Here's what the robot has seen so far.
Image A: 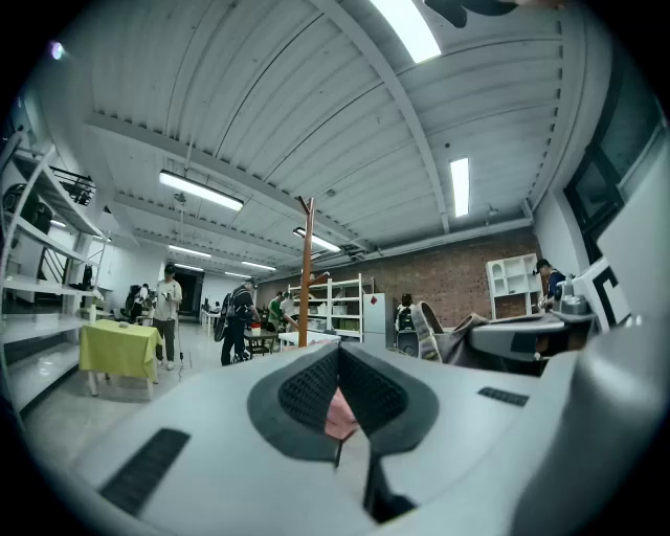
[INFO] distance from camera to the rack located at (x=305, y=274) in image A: 0.59 meters
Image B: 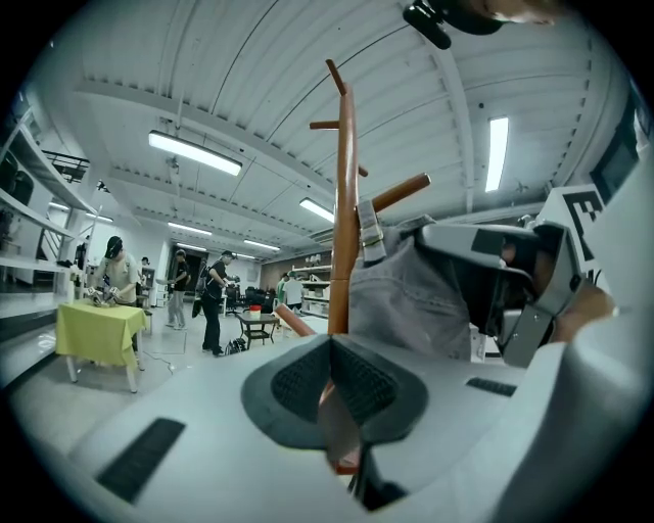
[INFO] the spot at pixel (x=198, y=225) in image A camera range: 2.51 meters
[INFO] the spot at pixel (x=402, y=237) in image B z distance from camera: 0.13 meters
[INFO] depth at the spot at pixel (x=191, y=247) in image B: 4.26 meters
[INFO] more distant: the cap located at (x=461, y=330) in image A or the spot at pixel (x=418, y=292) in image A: the spot at pixel (x=418, y=292) in image A
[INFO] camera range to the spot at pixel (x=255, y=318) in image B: 2.22 meters
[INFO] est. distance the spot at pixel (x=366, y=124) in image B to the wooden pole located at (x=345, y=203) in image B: 1.71 meters
